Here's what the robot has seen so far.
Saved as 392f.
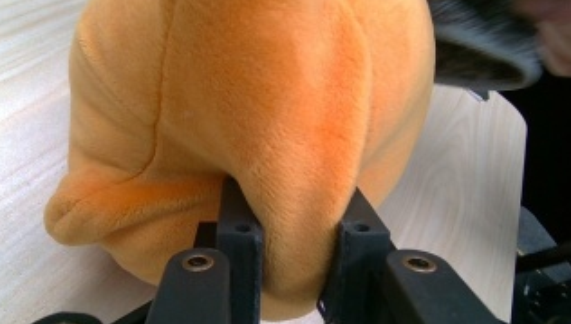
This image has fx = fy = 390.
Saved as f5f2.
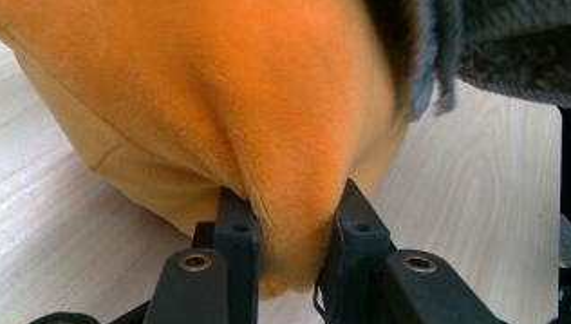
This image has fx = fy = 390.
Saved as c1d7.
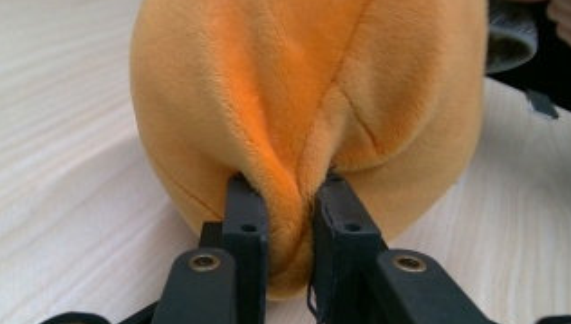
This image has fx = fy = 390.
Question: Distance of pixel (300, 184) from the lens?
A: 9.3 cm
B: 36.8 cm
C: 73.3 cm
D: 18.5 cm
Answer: A

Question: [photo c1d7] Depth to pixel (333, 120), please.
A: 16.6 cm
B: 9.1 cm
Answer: B

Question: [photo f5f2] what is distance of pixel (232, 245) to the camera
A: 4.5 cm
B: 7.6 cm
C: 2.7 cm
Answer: B

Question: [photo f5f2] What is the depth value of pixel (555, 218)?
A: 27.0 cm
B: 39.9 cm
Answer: A

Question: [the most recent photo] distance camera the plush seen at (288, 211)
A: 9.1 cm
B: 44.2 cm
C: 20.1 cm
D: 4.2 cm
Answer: A

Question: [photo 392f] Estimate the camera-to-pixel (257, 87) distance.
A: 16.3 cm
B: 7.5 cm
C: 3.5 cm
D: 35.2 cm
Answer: B

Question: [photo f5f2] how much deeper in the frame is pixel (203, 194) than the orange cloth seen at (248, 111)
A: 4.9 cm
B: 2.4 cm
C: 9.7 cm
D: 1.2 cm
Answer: B

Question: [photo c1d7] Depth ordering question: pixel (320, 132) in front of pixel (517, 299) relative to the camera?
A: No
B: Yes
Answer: B

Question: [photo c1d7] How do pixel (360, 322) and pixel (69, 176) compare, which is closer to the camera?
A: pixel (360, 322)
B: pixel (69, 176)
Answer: A

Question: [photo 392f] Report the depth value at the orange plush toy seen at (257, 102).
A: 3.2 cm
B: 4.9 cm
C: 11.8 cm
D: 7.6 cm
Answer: D

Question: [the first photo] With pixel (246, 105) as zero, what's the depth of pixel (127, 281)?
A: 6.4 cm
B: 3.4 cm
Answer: A

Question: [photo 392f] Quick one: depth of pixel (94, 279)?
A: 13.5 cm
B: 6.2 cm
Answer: A

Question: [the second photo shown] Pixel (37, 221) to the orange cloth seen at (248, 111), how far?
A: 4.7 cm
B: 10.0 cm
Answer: B

